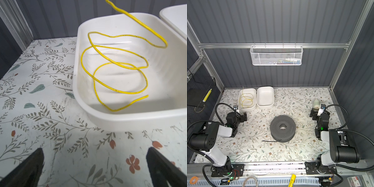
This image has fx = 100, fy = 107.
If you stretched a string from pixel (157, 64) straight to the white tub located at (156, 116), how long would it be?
I get 15.3 cm.

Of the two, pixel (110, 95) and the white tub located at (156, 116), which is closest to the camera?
The white tub located at (156, 116) is nearer the lens.

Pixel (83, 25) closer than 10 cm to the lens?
Nope.

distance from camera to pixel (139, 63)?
Depth: 22.6 cm.

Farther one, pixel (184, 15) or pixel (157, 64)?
Pixel (184, 15) is the more distant one.

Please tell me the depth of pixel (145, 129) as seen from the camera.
That's 14.6 cm.

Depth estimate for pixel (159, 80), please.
Close to 19.0 cm.

